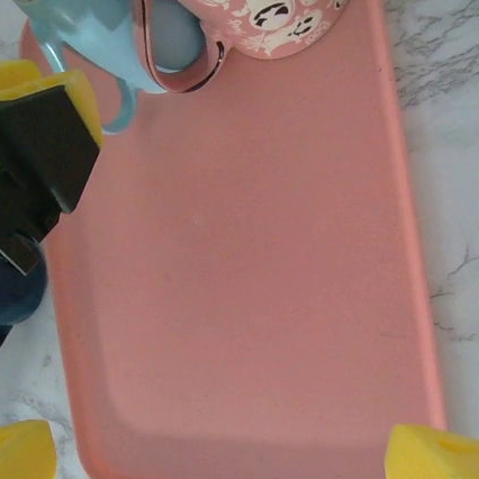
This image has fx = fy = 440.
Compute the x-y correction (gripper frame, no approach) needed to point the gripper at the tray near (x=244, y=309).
1.4 centimeters right, 6.7 centimeters down
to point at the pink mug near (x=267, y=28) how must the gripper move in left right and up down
2.2 centimeters right, 9.2 centimeters up
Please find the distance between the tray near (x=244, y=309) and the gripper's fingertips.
about 19.0 centimeters
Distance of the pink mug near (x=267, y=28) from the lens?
about 22.3 centimeters
